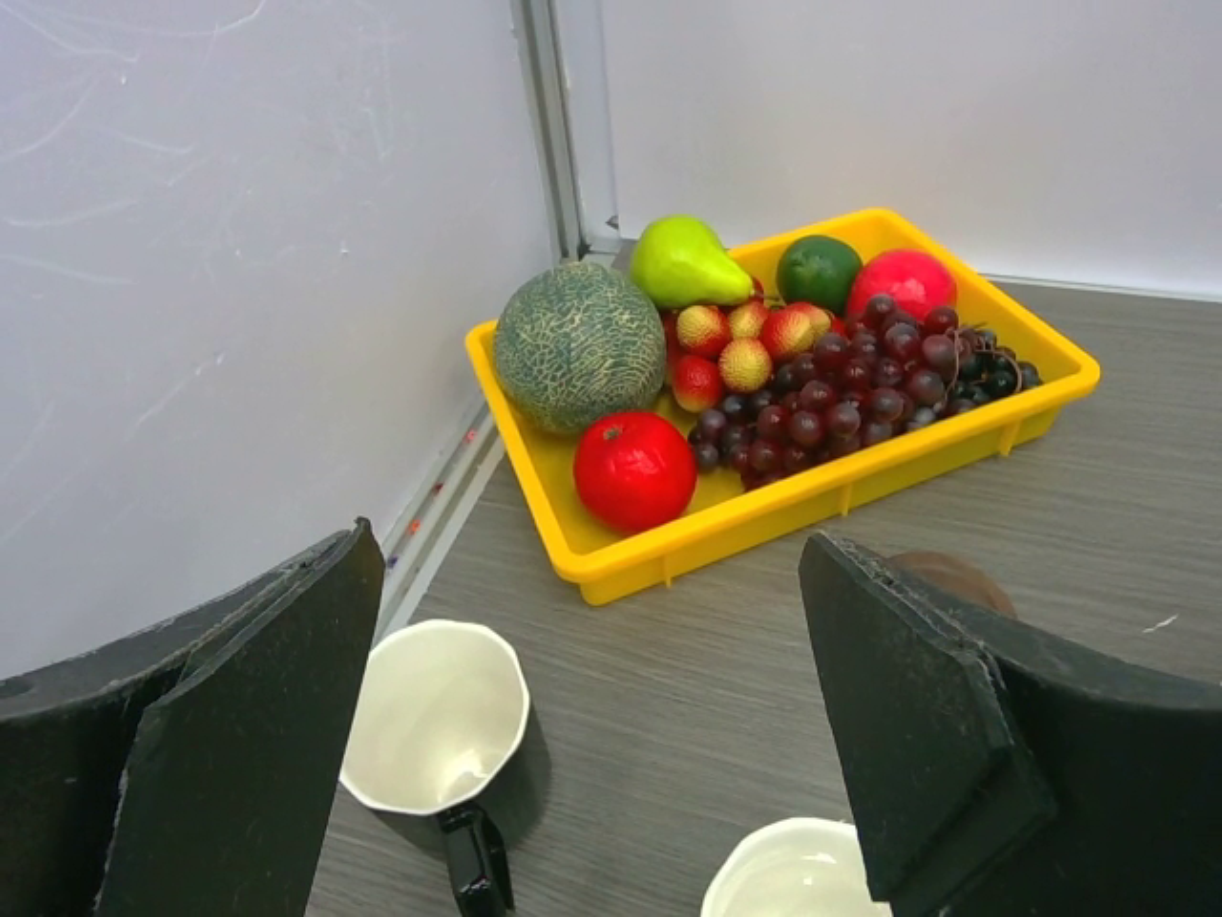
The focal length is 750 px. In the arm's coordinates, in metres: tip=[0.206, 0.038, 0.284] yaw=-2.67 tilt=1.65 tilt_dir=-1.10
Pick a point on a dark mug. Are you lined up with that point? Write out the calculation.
Dark mug: pixel (443, 717)
Going straight down, the gripper lands at: (658, 914)
Offset right in the image: about -0.100 m
Offset up in the image: about 0.078 m
Image right, in the arm's axes = (cos(yaw), sin(yaw)) = (cos(-2.67), sin(-2.67)) = (-0.891, -0.454)
Image up, in the arm's axes = (-sin(yaw), cos(yaw)) = (0.454, -0.891)
Move = offset right * image right + offset up * image up = -0.100 * (-0.891, -0.454) + 0.078 * (0.454, -0.891) = (0.125, -0.024) m
New position = tip + move = (0.206, 0.038) + (0.125, -0.024) = (0.331, 0.014) m
Length of the move = sqrt(0.125^2 + (-0.024)^2) = 0.127 m
Lined up (within 0.02 m)? 0.127 >= 0.02, so no
